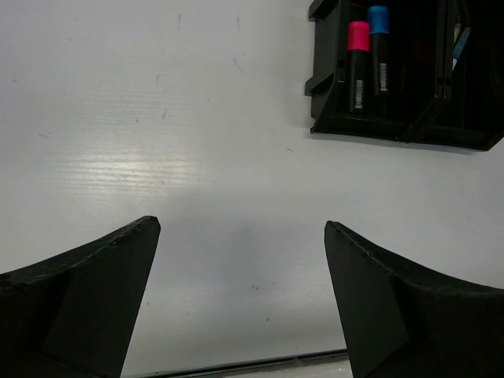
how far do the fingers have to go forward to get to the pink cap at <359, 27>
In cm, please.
~29.6 centimetres
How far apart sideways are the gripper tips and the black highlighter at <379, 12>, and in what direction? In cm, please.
right 15.6 centimetres
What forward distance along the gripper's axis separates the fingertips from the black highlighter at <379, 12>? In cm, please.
~31.9 centimetres
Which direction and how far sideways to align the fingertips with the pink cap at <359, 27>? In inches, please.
right 5.1 inches
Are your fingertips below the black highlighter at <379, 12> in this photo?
yes
